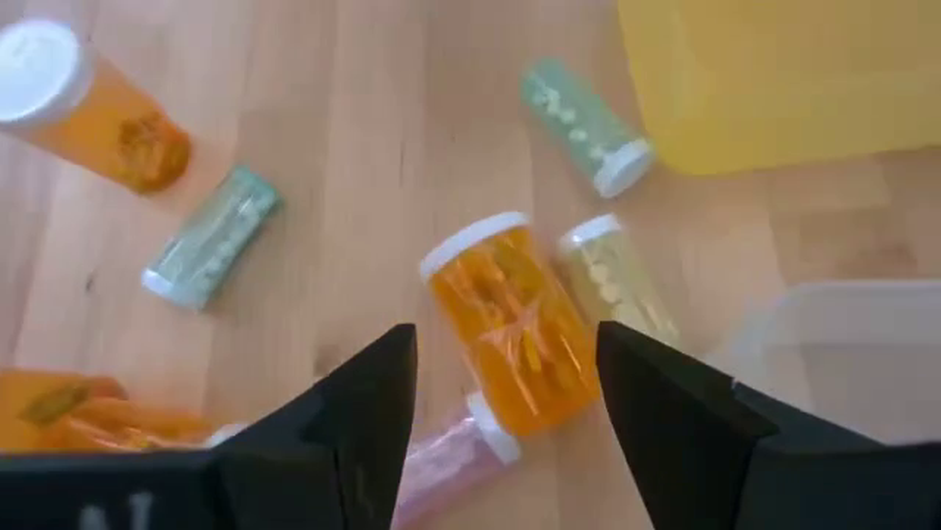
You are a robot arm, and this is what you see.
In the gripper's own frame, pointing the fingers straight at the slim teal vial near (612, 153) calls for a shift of 1.8 inches to the right and 1.2 inches up.
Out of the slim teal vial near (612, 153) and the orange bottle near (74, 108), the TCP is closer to the slim teal vial.
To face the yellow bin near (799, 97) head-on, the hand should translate 4.4 inches to the right and 2.0 inches up.
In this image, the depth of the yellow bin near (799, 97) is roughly 6.9 inches.
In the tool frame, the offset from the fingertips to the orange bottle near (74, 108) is 6.2 inches to the left, 1.9 inches up and 3.5 inches forward.
